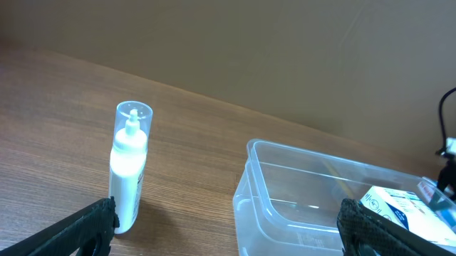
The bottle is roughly 2.8 centimeters across.
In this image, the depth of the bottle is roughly 20.0 centimeters.
